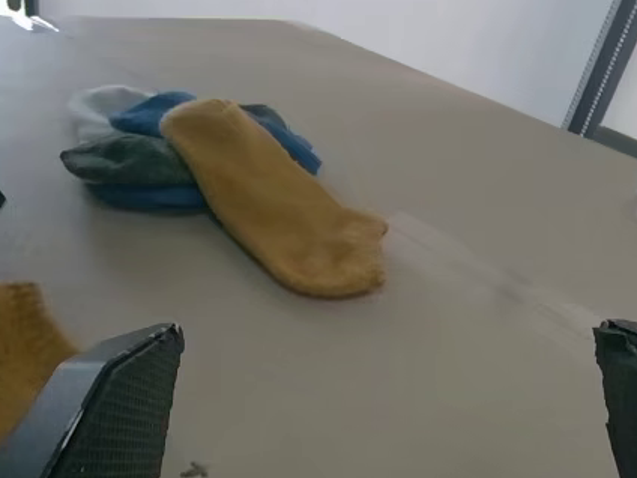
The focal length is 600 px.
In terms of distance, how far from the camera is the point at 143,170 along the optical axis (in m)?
0.32

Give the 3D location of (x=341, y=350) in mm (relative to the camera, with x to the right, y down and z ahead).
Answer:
(10, 50, 263)

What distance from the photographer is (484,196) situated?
1.486 feet

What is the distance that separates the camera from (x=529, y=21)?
32.83 inches

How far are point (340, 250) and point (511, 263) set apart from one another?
117 millimetres

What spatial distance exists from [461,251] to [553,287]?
0.06 m

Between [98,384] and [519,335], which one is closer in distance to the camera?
[98,384]

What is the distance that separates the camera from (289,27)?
837 millimetres

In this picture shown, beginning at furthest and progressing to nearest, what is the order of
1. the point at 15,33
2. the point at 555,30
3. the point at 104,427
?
the point at 555,30
the point at 15,33
the point at 104,427

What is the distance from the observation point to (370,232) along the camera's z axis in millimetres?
341

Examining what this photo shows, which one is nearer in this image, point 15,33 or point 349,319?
point 349,319

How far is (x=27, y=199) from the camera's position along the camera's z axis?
325mm

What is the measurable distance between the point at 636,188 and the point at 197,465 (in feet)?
1.61

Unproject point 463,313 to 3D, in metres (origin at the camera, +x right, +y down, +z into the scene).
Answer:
(0.076, 0.039, 0.308)

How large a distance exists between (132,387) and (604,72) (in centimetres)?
83.9

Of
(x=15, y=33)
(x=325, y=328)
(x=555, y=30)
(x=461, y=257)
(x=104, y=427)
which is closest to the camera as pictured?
(x=104, y=427)

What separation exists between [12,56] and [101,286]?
0.35 metres

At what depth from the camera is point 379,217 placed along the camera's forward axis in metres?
0.39

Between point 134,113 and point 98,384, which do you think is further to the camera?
point 134,113

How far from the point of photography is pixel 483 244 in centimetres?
38.1

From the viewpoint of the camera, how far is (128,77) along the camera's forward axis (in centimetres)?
53.3

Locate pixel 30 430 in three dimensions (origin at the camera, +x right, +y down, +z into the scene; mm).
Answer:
(-32, 21, 64)
